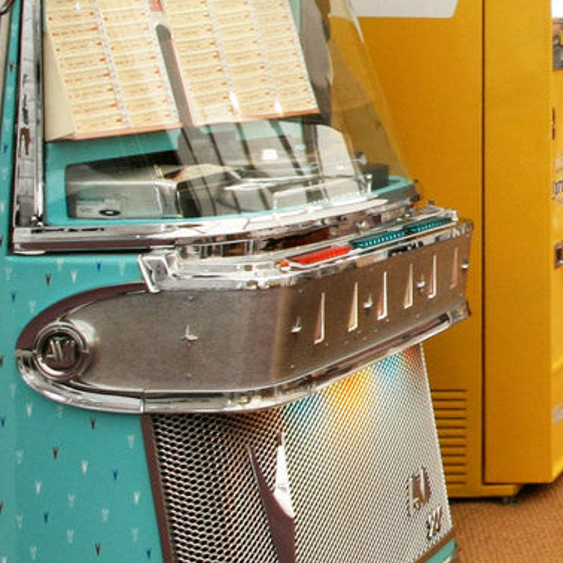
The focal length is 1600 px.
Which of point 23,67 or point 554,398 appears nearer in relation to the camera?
point 23,67

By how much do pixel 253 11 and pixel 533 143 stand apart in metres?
1.19

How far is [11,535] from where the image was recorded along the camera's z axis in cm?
262

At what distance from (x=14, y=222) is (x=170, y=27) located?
0.43 m

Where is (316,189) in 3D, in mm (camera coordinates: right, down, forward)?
(61, -159, 2769)

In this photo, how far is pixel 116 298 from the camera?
2.52 metres

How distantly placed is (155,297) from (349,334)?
39cm

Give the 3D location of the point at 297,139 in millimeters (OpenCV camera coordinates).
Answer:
(27, -250, 2807)

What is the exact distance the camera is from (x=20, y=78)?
2.52 metres

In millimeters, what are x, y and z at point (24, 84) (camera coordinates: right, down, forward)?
(-401, -309, 2524)

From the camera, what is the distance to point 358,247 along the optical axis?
2711 mm

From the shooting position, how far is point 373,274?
274 centimetres

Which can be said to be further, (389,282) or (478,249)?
(478,249)

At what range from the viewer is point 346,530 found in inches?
113

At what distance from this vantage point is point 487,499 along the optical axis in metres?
4.06

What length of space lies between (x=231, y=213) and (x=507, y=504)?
1.72 meters

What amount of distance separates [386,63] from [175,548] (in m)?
1.71

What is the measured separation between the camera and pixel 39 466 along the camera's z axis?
2.60m

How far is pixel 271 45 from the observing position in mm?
2915

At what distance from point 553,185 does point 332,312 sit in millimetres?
1499
